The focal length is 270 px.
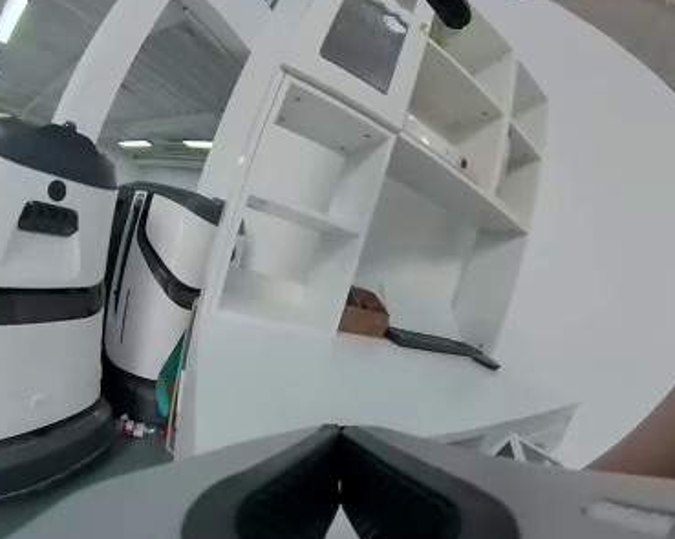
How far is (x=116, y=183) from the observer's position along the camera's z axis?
0.723 m

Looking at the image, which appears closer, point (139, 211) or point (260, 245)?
point (139, 211)

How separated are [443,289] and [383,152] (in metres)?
0.752

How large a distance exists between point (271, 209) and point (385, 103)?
0.351m

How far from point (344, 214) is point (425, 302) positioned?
0.558 metres

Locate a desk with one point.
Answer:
(293, 380)

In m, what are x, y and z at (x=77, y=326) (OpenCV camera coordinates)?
(-0.760, 0.150, 0.614)

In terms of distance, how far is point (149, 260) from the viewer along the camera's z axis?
0.996 meters

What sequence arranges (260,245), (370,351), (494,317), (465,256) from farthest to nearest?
(260,245)
(465,256)
(494,317)
(370,351)

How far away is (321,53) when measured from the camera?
1.637 feet

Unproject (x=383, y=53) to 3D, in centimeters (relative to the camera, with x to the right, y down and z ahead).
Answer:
(10.7, -50.8, 56.3)

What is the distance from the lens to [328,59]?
1.668 feet

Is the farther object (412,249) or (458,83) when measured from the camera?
(412,249)

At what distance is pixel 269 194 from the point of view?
0.515 metres

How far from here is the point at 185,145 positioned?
4278 millimetres

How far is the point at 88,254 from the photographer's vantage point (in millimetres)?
633

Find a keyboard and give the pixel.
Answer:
[445, 349]

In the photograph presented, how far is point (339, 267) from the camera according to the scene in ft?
2.139

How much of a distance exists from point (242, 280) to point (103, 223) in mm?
477
